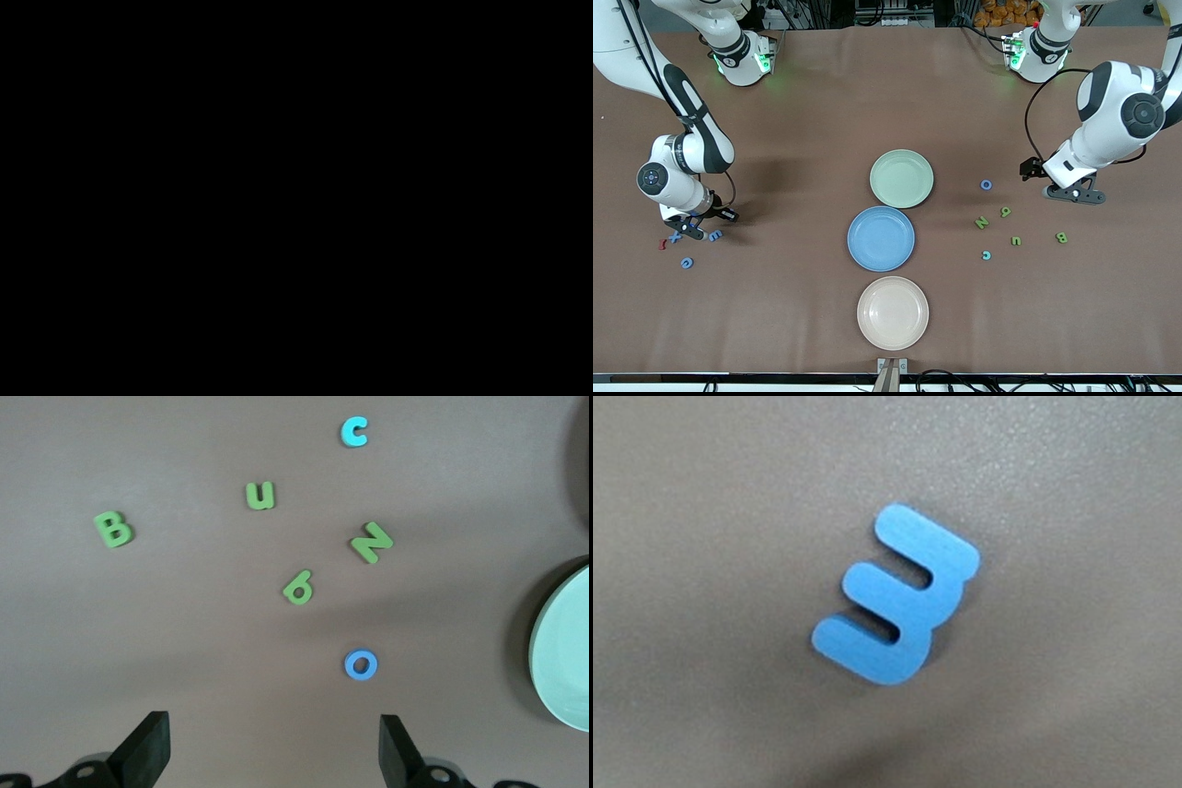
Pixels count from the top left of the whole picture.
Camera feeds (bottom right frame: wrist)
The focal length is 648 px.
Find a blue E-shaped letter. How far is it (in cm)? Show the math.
Pixel: (896, 595)
Edges: (847, 571), (940, 623)
Size in the image = √((940 - 847)² + (623 - 571)²) = 107 px
Actual size ≈ 2.3 cm
Distance from the camera = focal length × actual size / size in the image = 648 × 2.3 / 107 = 13.9 cm
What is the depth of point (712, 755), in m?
0.149
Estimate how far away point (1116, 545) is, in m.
0.142
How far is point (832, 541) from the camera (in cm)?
14.1
